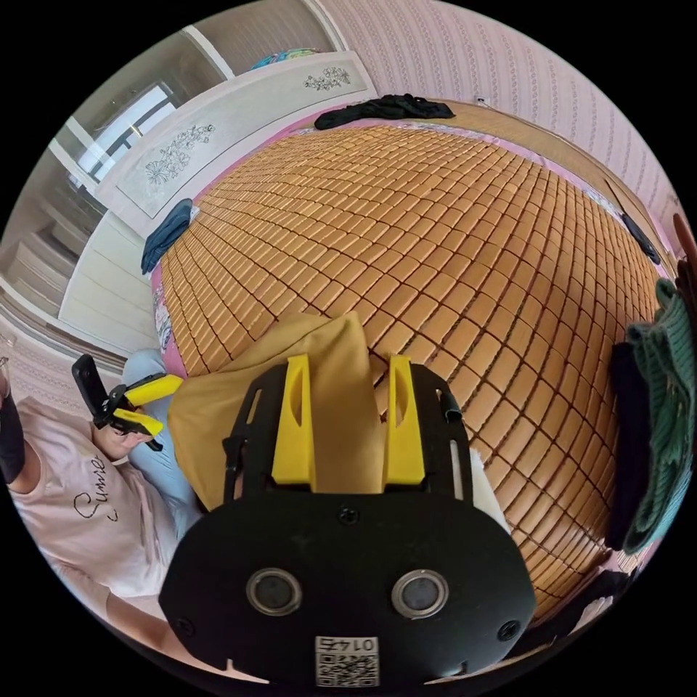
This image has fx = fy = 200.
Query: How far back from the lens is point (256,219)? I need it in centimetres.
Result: Estimated at 35.8 centimetres.
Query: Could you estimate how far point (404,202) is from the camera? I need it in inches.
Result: Looks like 10.5 inches.
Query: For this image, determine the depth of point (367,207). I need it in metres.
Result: Looks like 0.281 metres.
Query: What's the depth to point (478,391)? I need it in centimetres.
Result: 16.1 centimetres, roughly.
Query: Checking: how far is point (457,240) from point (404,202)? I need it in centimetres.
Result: roughly 11.6 centimetres
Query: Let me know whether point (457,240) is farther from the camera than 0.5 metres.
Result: no
